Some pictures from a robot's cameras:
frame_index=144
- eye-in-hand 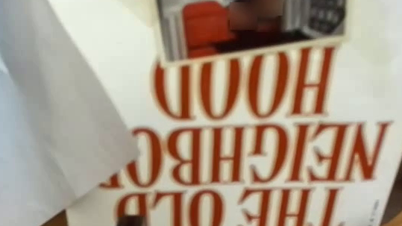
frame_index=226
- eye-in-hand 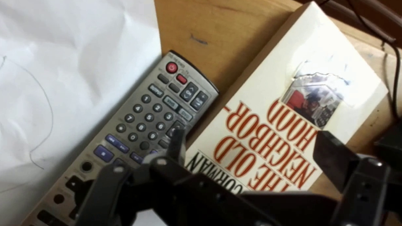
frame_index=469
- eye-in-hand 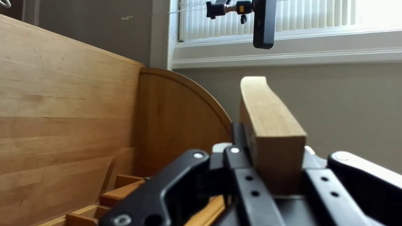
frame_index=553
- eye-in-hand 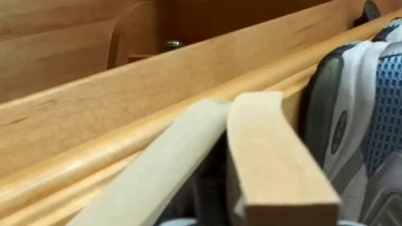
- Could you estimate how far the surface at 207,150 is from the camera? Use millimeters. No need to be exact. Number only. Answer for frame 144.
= 162
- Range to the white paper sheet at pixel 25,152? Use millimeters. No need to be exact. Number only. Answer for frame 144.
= 178
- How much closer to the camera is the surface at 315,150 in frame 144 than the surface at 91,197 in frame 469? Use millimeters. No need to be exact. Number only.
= 534
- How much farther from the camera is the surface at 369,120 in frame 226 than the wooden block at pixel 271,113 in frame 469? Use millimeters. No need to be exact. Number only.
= 104
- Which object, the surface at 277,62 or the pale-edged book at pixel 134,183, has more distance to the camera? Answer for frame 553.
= surface at 277,62
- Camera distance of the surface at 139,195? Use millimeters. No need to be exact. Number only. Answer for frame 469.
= 94
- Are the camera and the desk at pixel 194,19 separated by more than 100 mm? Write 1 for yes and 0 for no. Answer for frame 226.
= 1
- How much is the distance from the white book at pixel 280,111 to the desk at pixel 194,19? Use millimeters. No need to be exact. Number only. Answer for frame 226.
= 99
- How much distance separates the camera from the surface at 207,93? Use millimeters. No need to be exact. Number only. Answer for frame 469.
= 773
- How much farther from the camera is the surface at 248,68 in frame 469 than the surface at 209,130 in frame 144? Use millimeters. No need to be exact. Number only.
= 685
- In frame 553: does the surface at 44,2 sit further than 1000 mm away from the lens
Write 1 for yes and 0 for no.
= 0
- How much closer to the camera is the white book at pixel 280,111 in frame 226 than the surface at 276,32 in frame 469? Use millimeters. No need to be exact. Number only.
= 631
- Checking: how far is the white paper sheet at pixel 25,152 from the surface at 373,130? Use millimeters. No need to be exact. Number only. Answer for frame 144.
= 110
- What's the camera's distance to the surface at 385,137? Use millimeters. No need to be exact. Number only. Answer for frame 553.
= 290
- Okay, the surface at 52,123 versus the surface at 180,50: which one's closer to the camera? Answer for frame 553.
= surface at 52,123
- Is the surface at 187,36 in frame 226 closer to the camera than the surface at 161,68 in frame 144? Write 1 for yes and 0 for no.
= 0
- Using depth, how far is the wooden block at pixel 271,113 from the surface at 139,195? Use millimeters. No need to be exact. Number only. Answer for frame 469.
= 71
